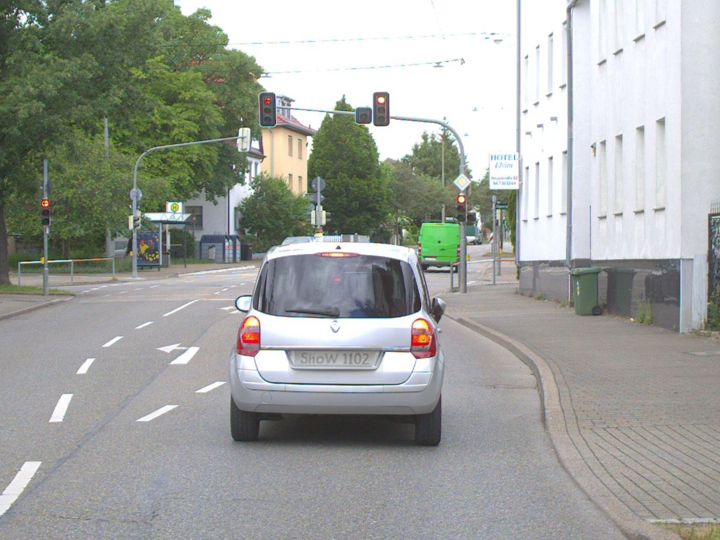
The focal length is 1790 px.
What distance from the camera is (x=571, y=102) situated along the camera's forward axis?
42707 mm

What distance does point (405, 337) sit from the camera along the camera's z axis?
13199 millimetres

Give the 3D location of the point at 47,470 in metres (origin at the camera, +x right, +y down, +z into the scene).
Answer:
(-2.15, 1.37, 12.26)

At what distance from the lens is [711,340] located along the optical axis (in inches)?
1038

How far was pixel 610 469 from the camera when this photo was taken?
41.6ft

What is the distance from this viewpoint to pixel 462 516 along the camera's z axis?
10404mm

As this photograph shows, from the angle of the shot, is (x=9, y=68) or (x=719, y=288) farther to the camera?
(x=9, y=68)

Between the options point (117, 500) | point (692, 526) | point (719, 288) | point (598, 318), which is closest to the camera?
point (692, 526)

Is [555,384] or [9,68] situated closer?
[555,384]

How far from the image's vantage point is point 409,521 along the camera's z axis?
10209mm

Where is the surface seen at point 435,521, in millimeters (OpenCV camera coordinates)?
(430, 1432, 10231)

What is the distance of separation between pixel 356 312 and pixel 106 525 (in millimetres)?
3723

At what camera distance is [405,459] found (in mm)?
13355

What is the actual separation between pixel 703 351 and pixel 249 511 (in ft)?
47.6

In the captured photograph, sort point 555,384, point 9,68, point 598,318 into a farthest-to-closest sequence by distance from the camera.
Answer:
point 9,68
point 598,318
point 555,384

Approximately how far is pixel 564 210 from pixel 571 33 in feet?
14.2

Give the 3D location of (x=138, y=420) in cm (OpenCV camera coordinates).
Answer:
(-197, 133, 1583)

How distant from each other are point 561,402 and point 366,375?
14.6 ft

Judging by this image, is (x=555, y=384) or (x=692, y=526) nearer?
(x=692, y=526)

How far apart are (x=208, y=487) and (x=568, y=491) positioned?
233 centimetres

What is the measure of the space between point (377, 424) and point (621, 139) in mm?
22248

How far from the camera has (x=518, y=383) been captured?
20568 millimetres

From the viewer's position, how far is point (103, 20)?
183 feet
